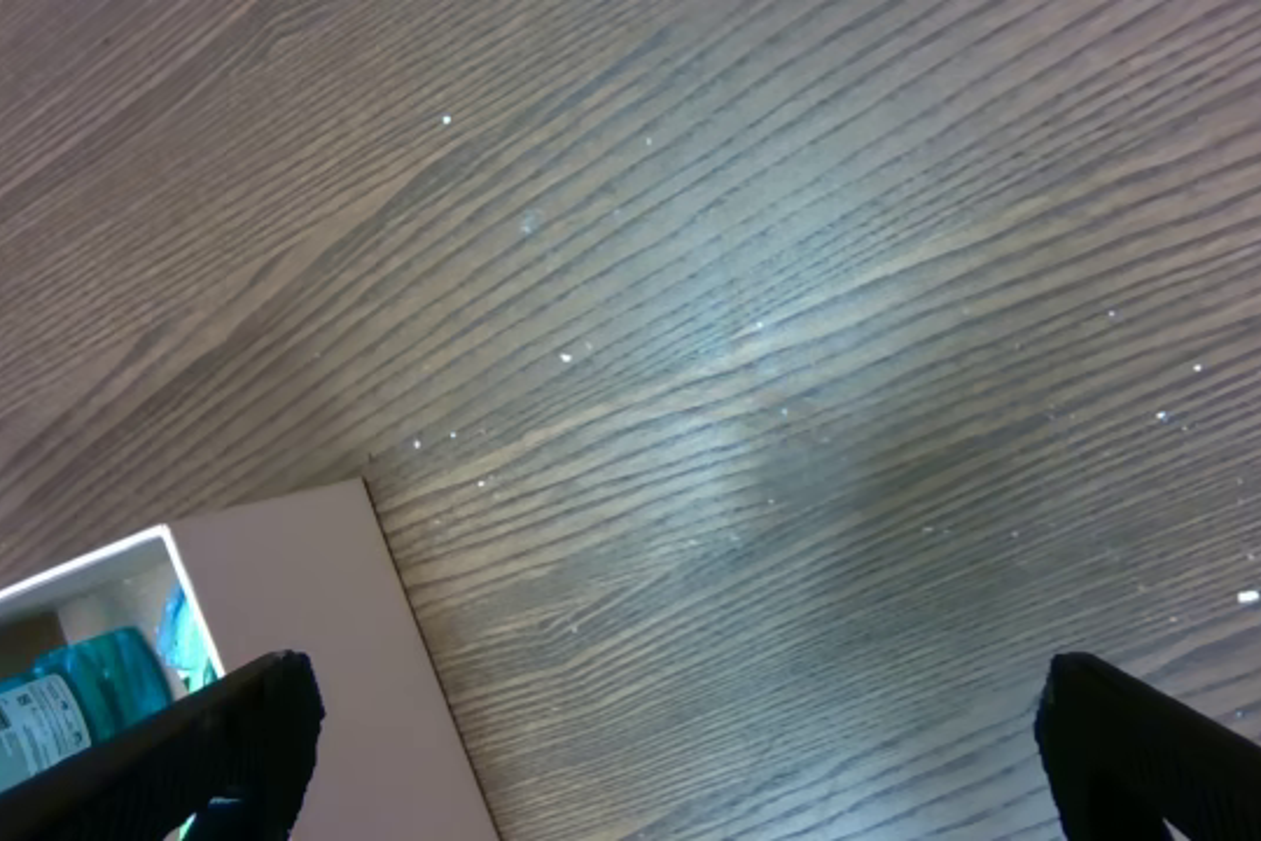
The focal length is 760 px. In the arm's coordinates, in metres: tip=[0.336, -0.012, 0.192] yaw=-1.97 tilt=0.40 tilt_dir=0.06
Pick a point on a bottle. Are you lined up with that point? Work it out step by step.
Bottle: pixel (17, 725)
Spot straight below the gripper: (767, 473)
Error right in the picture ≈ -0.286 m
Error up in the picture ≈ -0.101 m
Picture right, in the arm's axes = (cos(yaw), sin(yaw)) = (cos(-1.97), sin(-1.97)) = (-0.389, -0.921)
Picture up, in the arm's axes = (-sin(yaw), cos(yaw)) = (0.921, -0.389)
Move = error right · picture right + error up · picture up = -0.286 · (-0.389, -0.921) + (-0.101) · (0.921, -0.389) = (0.018, 0.303) m
Goal = tip + move = (0.336, -0.012) + (0.018, 0.303) = (0.354, 0.291) m
Length of the move = √(0.018² + 0.303²) = 0.304 m
Lined up (within 0.02 m)? 0.304 ≥ 0.02, so no
